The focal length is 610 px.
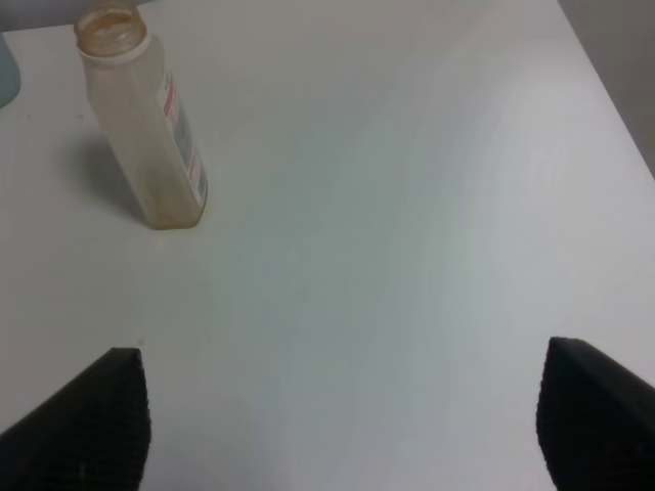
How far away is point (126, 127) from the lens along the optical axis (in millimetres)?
340

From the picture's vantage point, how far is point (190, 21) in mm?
560

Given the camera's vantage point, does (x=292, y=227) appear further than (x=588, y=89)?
No

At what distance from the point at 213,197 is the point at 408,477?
226 millimetres

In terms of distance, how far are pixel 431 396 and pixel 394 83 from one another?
26.5 cm

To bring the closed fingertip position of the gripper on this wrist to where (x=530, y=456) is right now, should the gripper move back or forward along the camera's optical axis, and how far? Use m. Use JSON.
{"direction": "forward", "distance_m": 0.191}

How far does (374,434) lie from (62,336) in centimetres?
19.2

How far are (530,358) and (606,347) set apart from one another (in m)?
0.043

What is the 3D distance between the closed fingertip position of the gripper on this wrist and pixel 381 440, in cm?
21.2

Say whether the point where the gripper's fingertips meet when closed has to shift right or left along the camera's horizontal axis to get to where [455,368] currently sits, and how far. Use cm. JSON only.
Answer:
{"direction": "right", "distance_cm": 6.7}

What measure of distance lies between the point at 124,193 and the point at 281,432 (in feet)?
0.692

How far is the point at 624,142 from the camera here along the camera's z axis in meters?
0.440

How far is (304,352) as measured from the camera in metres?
0.352

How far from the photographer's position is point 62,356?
360 millimetres

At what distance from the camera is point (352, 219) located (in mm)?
410

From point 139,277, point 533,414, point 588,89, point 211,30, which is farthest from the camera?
point 211,30

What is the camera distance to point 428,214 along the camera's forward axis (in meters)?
0.410

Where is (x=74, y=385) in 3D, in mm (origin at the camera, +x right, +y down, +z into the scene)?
(-40, 22, 99)

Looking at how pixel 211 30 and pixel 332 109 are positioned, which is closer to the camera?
pixel 332 109

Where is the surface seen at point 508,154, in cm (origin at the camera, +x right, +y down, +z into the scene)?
(12.9, -6.7, 43.8)

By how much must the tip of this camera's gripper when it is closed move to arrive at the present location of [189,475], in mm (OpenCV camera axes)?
(-73, 84, 195)

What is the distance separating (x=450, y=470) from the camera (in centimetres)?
30.9

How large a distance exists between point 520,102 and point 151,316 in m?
0.310

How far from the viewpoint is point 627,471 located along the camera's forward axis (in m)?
0.093

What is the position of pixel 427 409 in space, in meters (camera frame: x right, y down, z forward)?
(0.054, 0.085, 0.328)

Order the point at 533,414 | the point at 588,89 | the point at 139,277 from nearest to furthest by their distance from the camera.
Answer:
the point at 533,414
the point at 139,277
the point at 588,89

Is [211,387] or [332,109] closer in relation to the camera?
[211,387]
